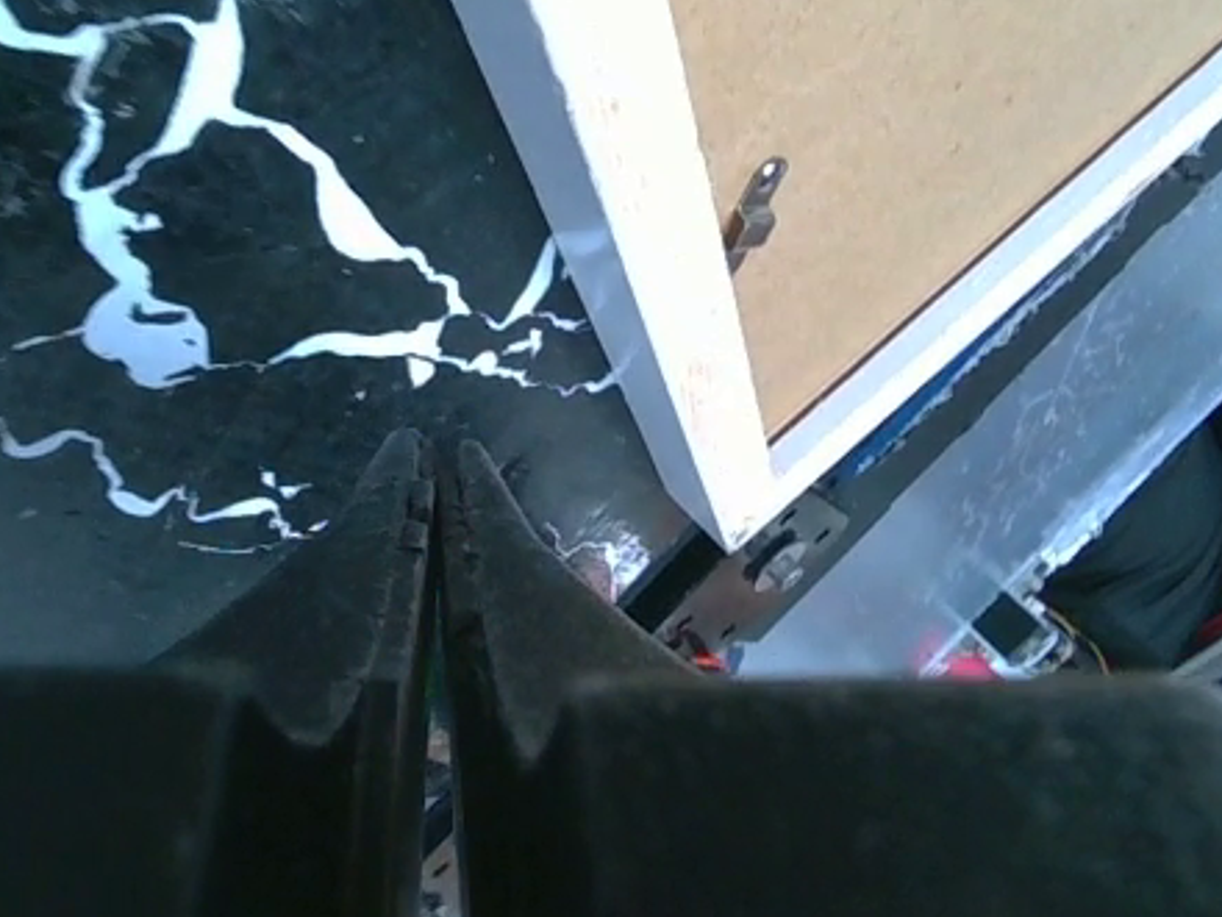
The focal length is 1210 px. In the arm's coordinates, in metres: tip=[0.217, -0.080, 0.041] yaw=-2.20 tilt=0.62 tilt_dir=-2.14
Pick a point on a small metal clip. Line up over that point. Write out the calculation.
Small metal clip: pixel (748, 229)
Going straight down, the gripper lands at: (332, 333)
Error right in the image ≈ 0.070 m
Error up in the image ≈ -0.011 m (measured parallel to the ground, though from here the point appears above the landing spot)
Image right, in the arm's axes = (cos(yaw), sin(yaw)) = (cos(-2.20), sin(-2.20)) = (-0.589, -0.808)
Image up, in the arm's axes = (-sin(yaw), cos(yaw)) = (0.808, -0.589)
Move = error right × image right + error up × image up = 0.070 × (-0.589, -0.808) + (-0.011) × (0.808, -0.589) = (-0.050, -0.050) m
New position = tip + move = (0.217, -0.080) + (-0.050, -0.050) = (0.167, -0.130) m
Length of the move = √((-0.050)² + (-0.050)²) = 0.071 m
Already lined up (within 0.02 m)? 0.071 ≥ 0.02, so no
